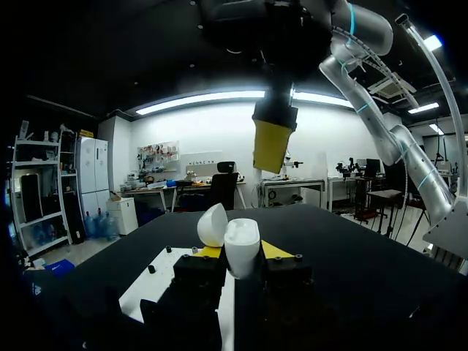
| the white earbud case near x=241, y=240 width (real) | 2.3 centimetres. |
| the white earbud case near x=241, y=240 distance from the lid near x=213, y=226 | 2.3 centimetres. |
